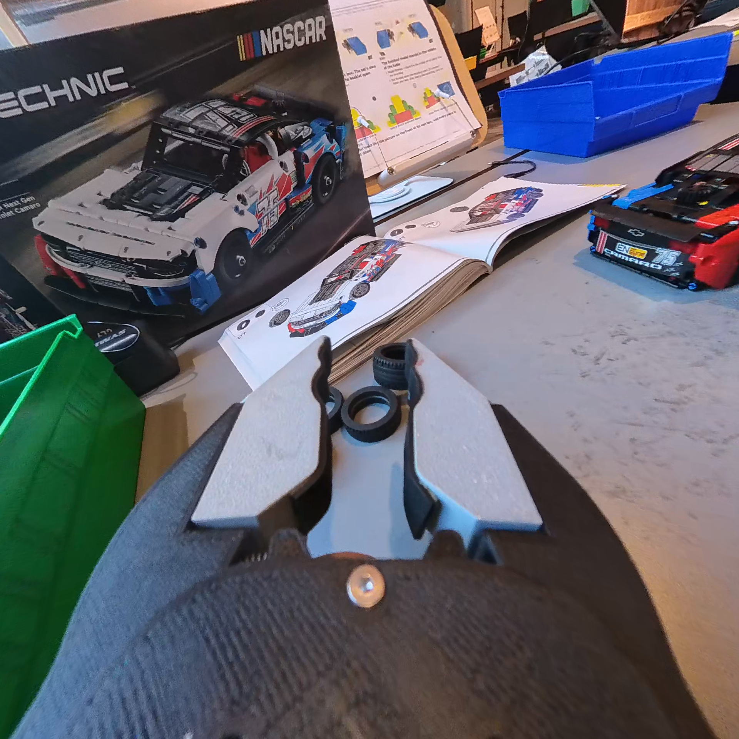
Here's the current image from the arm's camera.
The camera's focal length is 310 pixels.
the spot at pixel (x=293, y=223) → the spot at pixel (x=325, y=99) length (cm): 13
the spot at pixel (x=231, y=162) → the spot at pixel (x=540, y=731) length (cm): 44
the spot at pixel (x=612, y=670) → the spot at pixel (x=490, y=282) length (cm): 32
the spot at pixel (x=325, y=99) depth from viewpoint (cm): 35
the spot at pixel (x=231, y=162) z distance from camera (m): 0.34
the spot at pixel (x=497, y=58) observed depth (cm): 418
